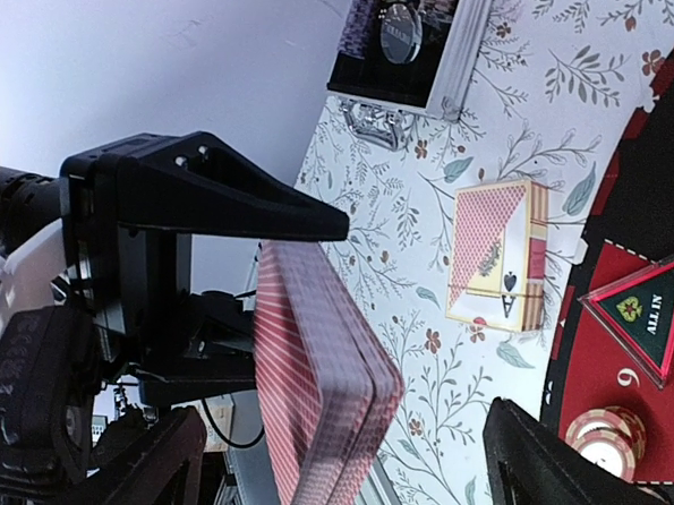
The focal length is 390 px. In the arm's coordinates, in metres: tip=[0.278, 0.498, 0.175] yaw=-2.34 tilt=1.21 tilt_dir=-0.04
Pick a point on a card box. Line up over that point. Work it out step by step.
Card box: pixel (500, 256)
Going straight down, the gripper lands at: (342, 428)
Offset right in the picture ≈ -0.046 m (measured parallel to the ground, though from here the point appears right of the landing spot)
Offset up in the picture ≈ 0.075 m
Picture right, in the arm's axes = (cos(yaw), sin(yaw)) = (cos(-2.34), sin(-2.34)) = (-0.696, -0.718)
Picture up, in the arm's axes = (-sin(yaw), cos(yaw)) = (0.718, -0.696)
Move = offset right * picture right + offset up * picture up = -0.046 * (-0.696, -0.718) + 0.075 * (0.718, -0.696) = (0.086, -0.019) m
New position = tip + move = (0.278, 0.498) + (0.086, -0.019) = (0.364, 0.479) m
Distance to move = sqrt(0.086^2 + (-0.019)^2) = 0.088 m
Lined up to begin with (within 0.02 m)? 0.088 >= 0.02, so no
